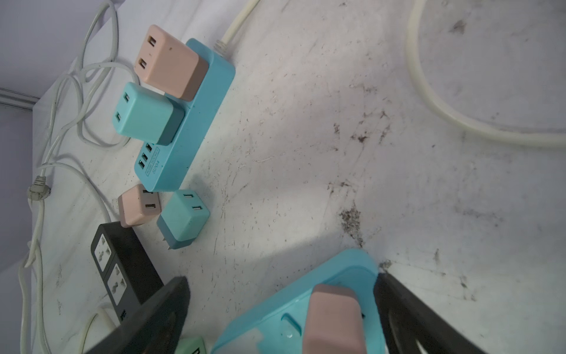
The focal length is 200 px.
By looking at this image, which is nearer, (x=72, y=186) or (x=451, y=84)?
(x=451, y=84)

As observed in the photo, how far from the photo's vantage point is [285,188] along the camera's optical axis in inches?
7.14

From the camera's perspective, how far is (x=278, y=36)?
19.4 centimetres

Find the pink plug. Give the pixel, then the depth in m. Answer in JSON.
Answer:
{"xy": [334, 316], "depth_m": 0.097}

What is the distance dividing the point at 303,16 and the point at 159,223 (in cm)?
24.4

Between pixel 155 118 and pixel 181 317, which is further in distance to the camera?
pixel 155 118

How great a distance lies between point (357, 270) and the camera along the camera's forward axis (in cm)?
11.9

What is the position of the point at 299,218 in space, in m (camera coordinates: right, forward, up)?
(0.018, 0.173, -0.038)

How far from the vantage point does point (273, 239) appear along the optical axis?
0.184 m

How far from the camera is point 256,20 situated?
0.679 feet

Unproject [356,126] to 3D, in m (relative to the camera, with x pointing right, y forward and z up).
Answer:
(0.060, 0.156, 0.033)

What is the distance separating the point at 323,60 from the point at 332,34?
21mm

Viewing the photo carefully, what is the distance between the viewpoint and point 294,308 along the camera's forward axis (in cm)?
13.3

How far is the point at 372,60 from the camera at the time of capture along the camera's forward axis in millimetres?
154

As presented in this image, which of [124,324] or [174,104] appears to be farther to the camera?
[174,104]

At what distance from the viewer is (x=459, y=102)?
12.8 centimetres

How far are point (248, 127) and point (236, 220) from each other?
0.296 ft

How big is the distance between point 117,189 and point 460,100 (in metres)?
0.423
